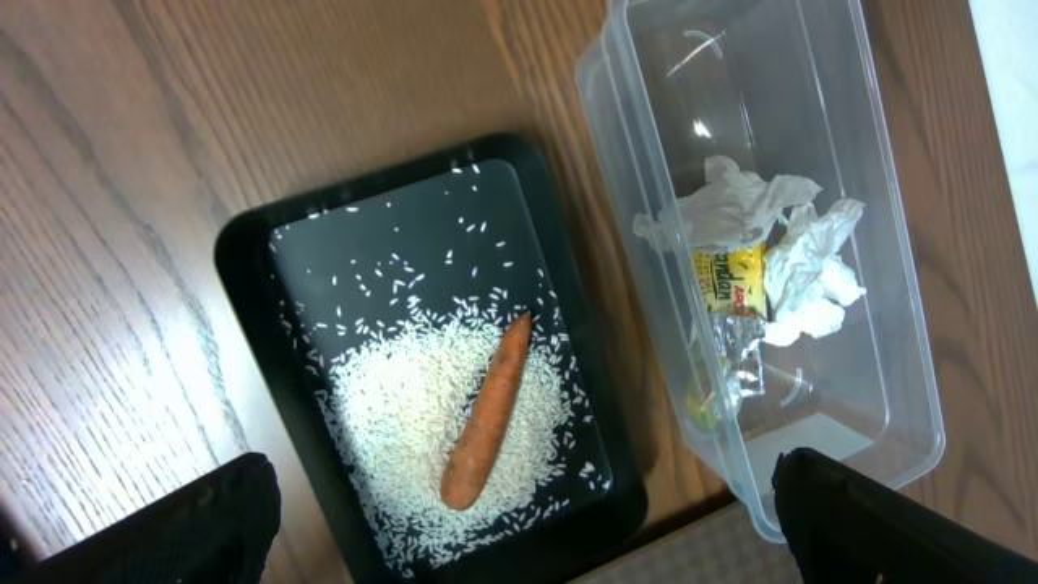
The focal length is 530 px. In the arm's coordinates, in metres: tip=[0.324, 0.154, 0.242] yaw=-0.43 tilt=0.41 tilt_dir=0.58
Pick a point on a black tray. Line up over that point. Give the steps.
Black tray: at (321, 234)
Going straight down, the gripper lands at: (431, 301)
Gap right in the picture ≈ -0.066 m
Gap up in the picture ≈ 0.042 m
Picture right, in the arm's axes = (cos(yaw), sin(yaw)) = (cos(-0.43), sin(-0.43)) = (0.909, -0.417)
Picture up, in the arm's axes = (-sin(yaw), cos(yaw)) = (0.417, 0.909)
Move = gap right × picture right + gap up × picture up = -0.066 × (0.909, -0.417) + 0.042 × (0.417, 0.909) = (-0.042, 0.066) m
New position = tip + move = (0.324, 0.154) + (-0.042, 0.066) = (0.282, 0.220) m
Length of the move = √((-0.042)² + 0.066²) = 0.078 m
Lined up before moving (within 0.02 m)? 0.078 ≥ 0.02, so no
